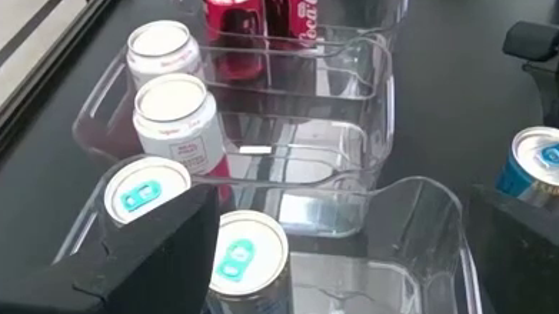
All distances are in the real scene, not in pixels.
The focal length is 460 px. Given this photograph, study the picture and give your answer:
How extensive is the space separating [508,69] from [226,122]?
13.72 inches

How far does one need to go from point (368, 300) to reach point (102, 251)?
1.088 ft

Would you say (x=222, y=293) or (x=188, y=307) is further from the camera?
(x=222, y=293)

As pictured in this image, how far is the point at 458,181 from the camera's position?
443 mm

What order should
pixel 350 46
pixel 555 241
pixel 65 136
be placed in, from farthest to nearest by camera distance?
1. pixel 65 136
2. pixel 350 46
3. pixel 555 241

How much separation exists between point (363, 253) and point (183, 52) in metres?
0.236

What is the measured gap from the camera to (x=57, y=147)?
51.7 cm

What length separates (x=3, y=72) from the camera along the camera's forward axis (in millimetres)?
1989

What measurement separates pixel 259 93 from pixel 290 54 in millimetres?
73

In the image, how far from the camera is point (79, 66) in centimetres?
61.5

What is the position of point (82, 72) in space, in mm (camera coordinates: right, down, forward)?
(-254, -111, 605)

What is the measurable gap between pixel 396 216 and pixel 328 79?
205 mm

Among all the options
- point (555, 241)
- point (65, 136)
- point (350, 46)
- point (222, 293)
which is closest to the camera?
point (555, 241)

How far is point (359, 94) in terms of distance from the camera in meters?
0.533

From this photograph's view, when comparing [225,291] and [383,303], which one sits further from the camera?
[383,303]

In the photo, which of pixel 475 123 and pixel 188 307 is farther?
pixel 475 123

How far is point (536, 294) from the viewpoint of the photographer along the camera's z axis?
0.079 m

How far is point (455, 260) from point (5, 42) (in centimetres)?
236.2

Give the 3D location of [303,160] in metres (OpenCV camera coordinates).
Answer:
(0.025, 0.003, 0.476)

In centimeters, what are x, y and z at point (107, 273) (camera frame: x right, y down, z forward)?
(-2.4, 1.6, 6.7)

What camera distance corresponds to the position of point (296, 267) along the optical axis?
0.398 meters

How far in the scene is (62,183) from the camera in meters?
0.482

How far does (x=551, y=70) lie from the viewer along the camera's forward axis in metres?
0.324
